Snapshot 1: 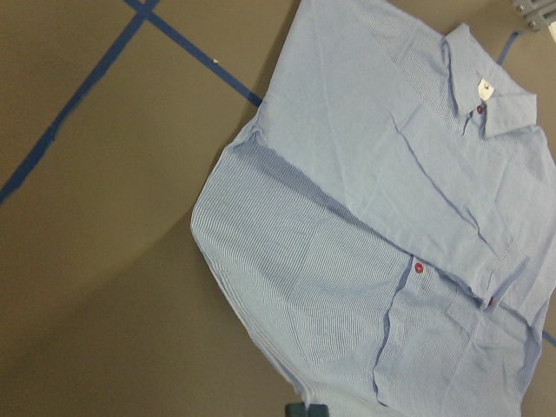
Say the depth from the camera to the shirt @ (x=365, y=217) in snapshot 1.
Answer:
Roughly 18.6 inches from the viewpoint.
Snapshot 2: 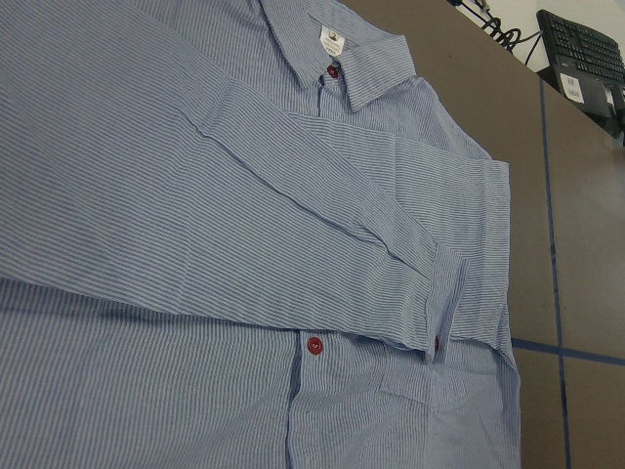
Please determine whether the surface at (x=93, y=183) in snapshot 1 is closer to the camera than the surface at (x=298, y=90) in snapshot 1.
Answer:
yes
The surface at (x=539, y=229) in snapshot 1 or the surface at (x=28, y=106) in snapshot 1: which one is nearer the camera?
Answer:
Should be the surface at (x=28, y=106) in snapshot 1.
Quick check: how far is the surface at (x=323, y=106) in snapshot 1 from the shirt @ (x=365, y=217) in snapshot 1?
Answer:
Approximately 5.4 inches.
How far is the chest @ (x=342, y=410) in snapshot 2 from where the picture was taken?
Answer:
13.4 inches.
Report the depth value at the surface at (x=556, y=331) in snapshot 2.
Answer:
The surface at (x=556, y=331) in snapshot 2 sits about 22.2 inches away.
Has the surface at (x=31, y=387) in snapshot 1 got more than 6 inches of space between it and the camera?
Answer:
yes
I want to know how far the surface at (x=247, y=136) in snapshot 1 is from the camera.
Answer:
Around 16.2 inches.
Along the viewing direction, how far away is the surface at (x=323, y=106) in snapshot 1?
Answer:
Somewhere near 17.9 inches.
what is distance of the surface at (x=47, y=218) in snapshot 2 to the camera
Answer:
About 9.5 inches.
